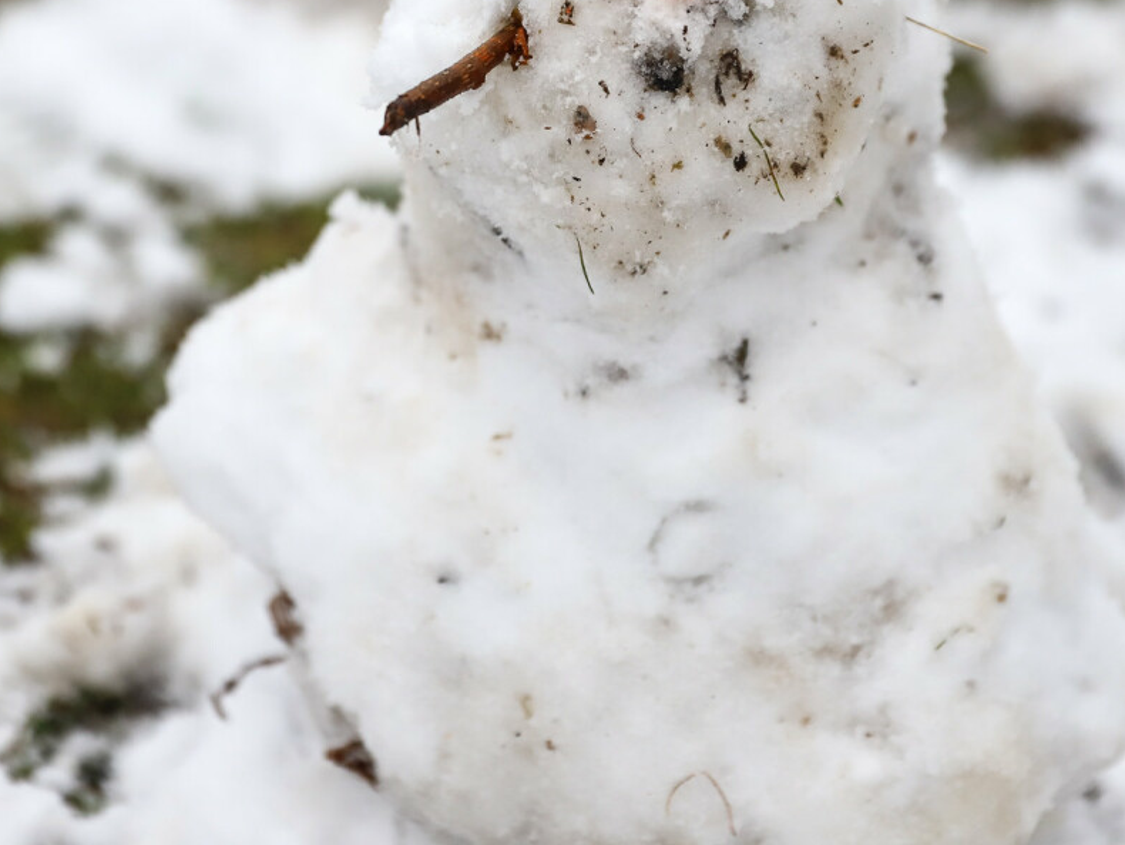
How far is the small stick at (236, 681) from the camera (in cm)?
141.0
